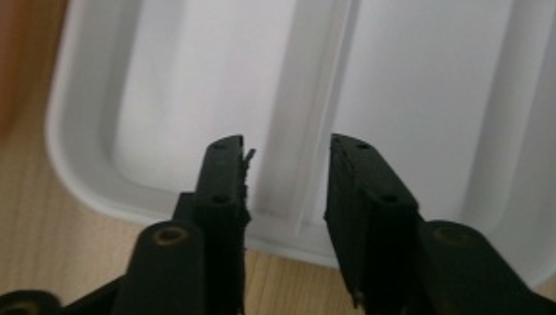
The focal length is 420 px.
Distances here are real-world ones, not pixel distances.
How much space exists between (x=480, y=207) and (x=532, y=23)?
66 mm

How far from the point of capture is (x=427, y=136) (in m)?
0.151

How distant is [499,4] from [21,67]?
0.559 ft

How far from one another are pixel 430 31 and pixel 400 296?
0.337ft

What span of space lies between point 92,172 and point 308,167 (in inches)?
2.87

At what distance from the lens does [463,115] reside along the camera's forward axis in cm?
15.1

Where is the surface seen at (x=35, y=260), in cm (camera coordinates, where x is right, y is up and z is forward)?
(-9.0, -3.8, 14.7)

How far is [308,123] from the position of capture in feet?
0.485

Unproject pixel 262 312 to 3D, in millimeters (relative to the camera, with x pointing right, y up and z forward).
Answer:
(-6, -57, 153)

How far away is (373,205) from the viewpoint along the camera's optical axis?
0.077 m

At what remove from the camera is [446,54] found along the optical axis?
149 millimetres

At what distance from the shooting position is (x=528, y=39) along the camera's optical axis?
15.0cm

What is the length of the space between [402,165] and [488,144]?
3.1cm

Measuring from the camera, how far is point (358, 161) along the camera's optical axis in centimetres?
9.2

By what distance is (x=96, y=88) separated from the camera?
0.431 ft

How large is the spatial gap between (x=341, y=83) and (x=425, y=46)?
32mm

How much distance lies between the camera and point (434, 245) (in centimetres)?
7.1

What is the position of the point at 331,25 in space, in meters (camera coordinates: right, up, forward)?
(0.018, 0.046, 0.146)
